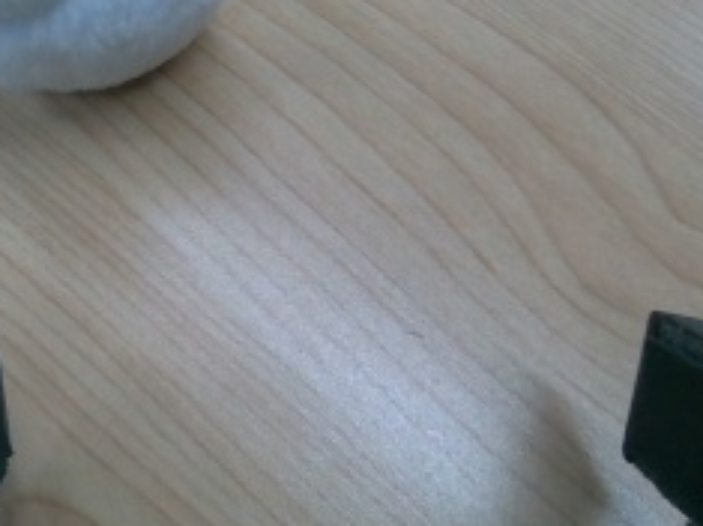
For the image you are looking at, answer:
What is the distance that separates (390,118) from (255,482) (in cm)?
7.6

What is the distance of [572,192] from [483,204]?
1.8 centimetres

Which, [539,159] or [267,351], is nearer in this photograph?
[267,351]

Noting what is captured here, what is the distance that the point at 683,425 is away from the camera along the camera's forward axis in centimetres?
8.3

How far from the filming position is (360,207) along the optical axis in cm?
12.6

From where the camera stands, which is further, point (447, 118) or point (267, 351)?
point (447, 118)

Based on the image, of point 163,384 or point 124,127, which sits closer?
point 163,384

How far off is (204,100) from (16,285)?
0.173 ft

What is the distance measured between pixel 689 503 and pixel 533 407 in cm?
3.2

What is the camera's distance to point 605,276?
4.99 inches

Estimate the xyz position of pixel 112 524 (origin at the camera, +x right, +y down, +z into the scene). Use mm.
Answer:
(-38, 41, 96)

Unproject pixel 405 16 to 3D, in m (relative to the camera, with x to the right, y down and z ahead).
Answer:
(0.011, -0.054, 0.148)

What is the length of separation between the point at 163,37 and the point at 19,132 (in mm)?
38

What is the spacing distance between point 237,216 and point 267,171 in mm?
11

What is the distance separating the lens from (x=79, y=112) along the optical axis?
12.7 centimetres

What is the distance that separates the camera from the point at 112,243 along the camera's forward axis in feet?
0.379

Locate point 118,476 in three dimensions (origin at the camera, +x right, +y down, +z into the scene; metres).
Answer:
(-0.038, 0.035, 0.099)

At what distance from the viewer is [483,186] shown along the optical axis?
0.131 m

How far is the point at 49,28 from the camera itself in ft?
0.323

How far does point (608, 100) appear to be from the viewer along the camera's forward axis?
14.5cm

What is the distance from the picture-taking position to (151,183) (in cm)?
12.2
